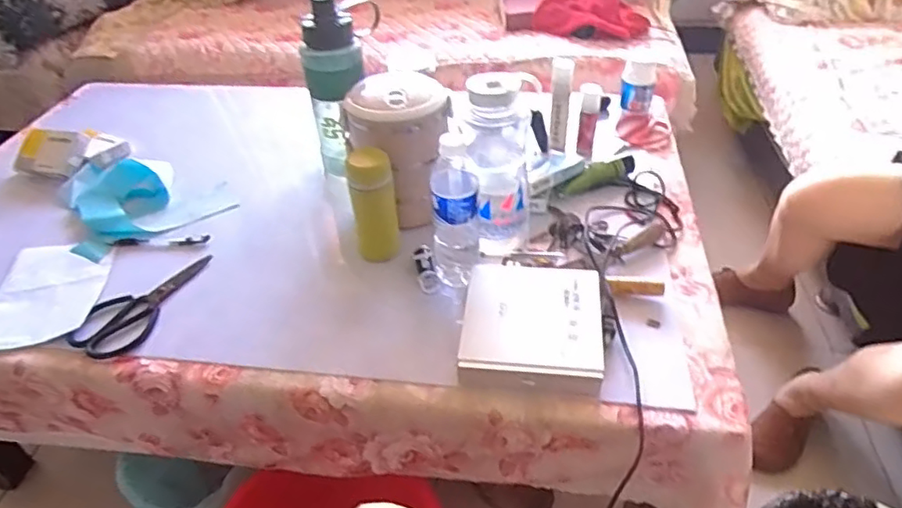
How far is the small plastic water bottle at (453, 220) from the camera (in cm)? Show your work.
Opposite edges: (454, 132), (454, 289)
Real size across the view ~ 20.1 cm
Size in the image = 289 - 132 = 157 px
Focal length ~ 590 px
Distance from the camera = focal length * real size / size in the image = 590 * 20.1 / 157 = 75.5 cm
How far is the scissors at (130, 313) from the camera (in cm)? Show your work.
Opposite edges: (67, 341), (213, 256)
Real size across the view ~ 23.2 cm
Size in the image = sqrt((213 - 67)**2 + (341 - 256)**2) = 169 px
Distance from the camera = focal length * real size / size in the image = 590 * 23.2 / 169 = 81.0 cm
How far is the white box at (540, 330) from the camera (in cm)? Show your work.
Opposite edges: (460, 334), (603, 333)
Real size across the view ~ 17.3 cm
Size in the image = sqrt((603 - 460)**2 + (334 - 333)**2) = 143 px
Distance from the camera = focal length * real size / size in the image = 590 * 17.3 / 143 = 71.4 cm
